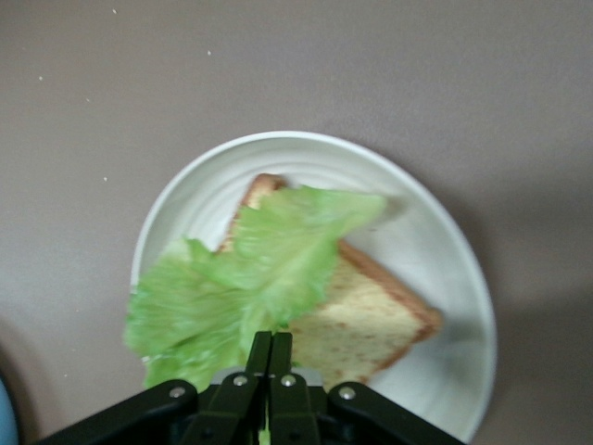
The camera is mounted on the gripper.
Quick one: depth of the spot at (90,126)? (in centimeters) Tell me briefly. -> The camera is 26.1 cm from the spot at (90,126).
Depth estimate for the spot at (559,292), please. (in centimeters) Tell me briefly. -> It's roughly 16.1 cm from the lens.
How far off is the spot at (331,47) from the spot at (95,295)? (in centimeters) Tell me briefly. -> Roughly 24.6 cm.
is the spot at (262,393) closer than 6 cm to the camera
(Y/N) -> N
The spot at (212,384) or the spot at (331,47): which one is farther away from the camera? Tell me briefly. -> the spot at (331,47)
